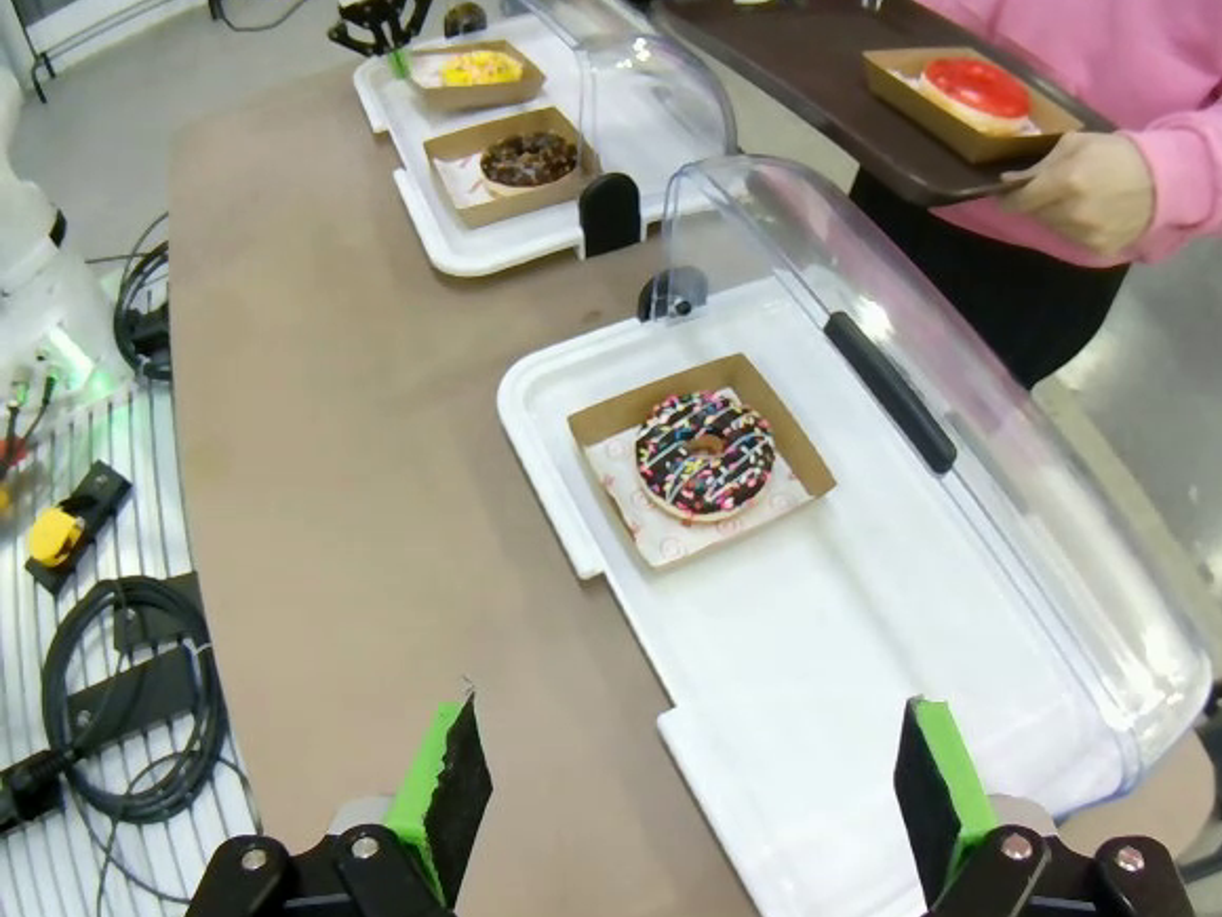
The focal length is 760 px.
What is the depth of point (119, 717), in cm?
53.9
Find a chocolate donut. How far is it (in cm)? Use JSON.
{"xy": [704, 447], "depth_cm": 50.4}
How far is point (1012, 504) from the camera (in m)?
0.318
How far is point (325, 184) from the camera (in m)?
0.686
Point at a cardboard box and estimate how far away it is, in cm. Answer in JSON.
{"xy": [451, 152], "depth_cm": 68.7}
